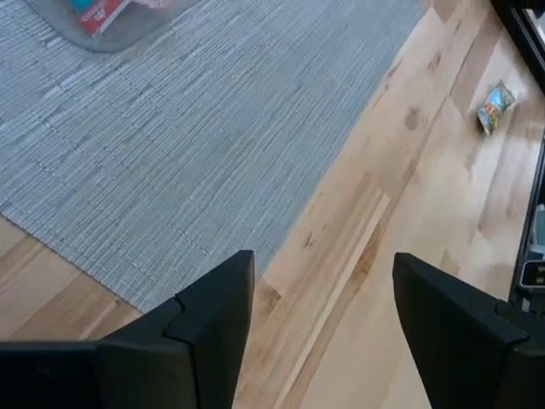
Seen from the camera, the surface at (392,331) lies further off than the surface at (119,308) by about 4 inches.
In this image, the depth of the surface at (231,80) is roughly 11 inches.
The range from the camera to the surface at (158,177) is 9 inches.
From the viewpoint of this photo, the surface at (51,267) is 8 inches away.
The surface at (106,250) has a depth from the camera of 8 inches.
